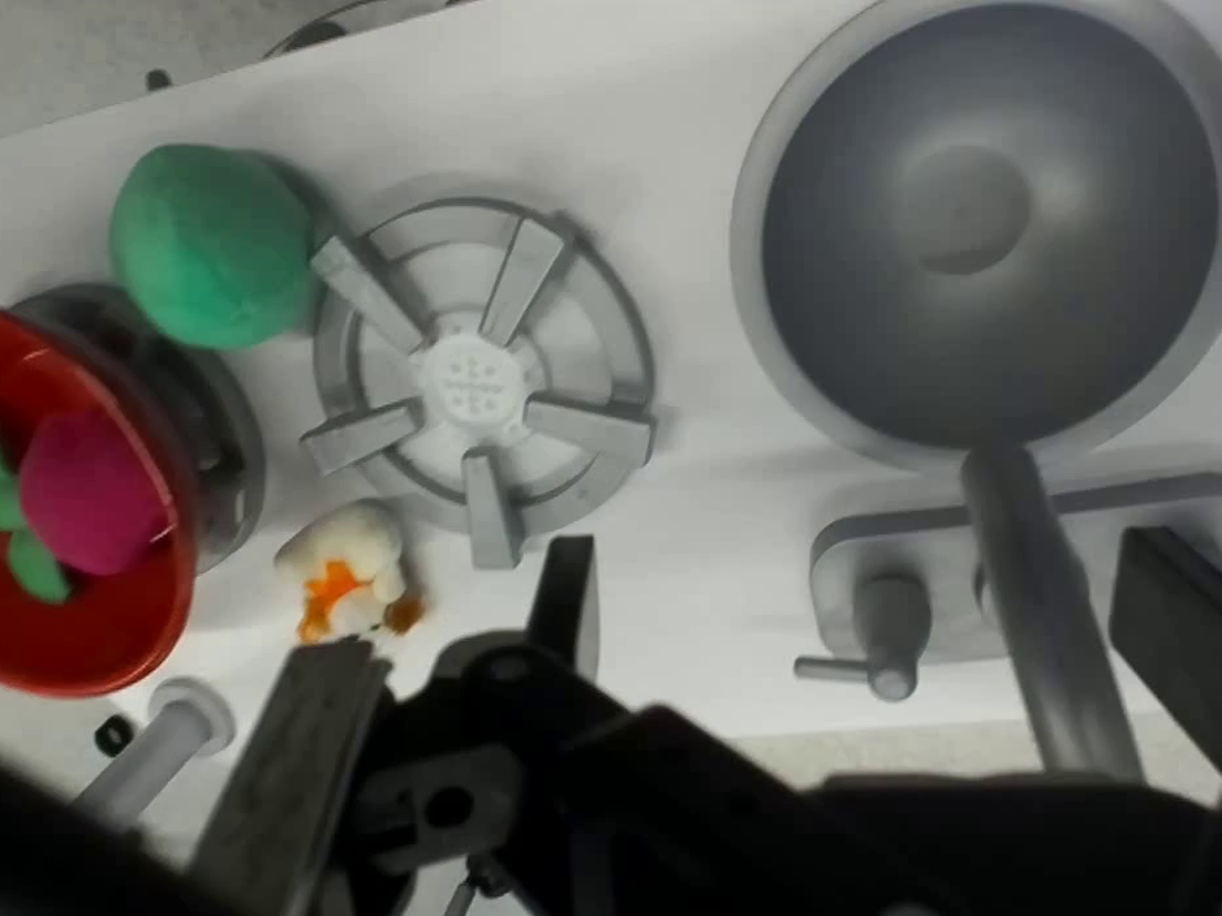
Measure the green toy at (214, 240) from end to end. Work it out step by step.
Real size ≈ 6.7 cm
Endpoints: (214, 147), (214, 348)
Apparent size = 348 − 147 = 201 px
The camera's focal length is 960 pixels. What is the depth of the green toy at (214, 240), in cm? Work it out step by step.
Distance from the camera = focal length × real size ÷ apparent size = 960 × 6.7 ÷ 201 = 32.0 cm
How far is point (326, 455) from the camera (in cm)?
36.3
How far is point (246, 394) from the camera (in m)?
0.385
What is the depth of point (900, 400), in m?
0.334
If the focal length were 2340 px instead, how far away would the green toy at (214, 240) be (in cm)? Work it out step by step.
Distance from the camera = focal length × real size ÷ apparent size = 2340 × 6.7 ÷ 201 = 78.0 cm
